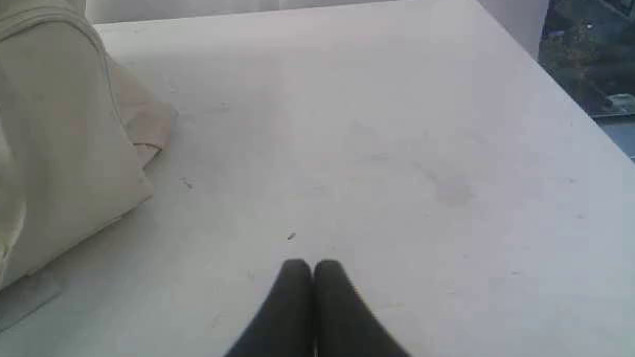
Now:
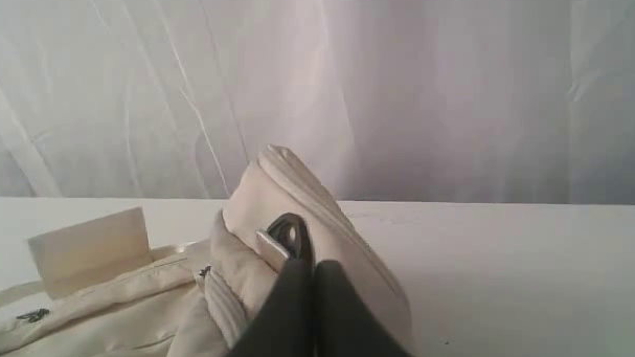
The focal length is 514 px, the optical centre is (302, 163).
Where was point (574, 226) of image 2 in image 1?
[277, 22]
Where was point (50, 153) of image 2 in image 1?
out of view
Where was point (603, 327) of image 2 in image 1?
[283, 64]
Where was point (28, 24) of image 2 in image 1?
out of view
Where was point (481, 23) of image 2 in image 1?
out of view
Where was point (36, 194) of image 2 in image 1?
out of view
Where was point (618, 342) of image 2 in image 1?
[291, 69]
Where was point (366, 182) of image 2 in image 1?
[118, 14]
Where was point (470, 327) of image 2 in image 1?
[190, 74]
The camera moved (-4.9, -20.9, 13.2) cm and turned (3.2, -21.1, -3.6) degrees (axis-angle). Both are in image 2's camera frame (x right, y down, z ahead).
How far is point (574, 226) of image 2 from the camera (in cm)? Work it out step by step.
In image 1: (277, 22)
Lens distortion: small
With the camera's turn undone = (277, 22) rotated by (-3.2, 21.1, 3.6) degrees = (480, 51)
Parallax in y = 51 - 226 = -175 px
Pixels from centre = 51 - 163 = -112 px
Depth = (focal length * move down - pixels from centre * move ahead) / parallax = (514 * (-20.9) - (-112) * 13.2) / (-175) = (-10742.6 - (-1478.4)) / (-175) = -9264.2 / (-175) = 52.9 cm
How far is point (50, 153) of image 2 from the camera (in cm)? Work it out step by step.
In image 1: out of view, so can't triangulate
Depth by eye: about 86.4 cm
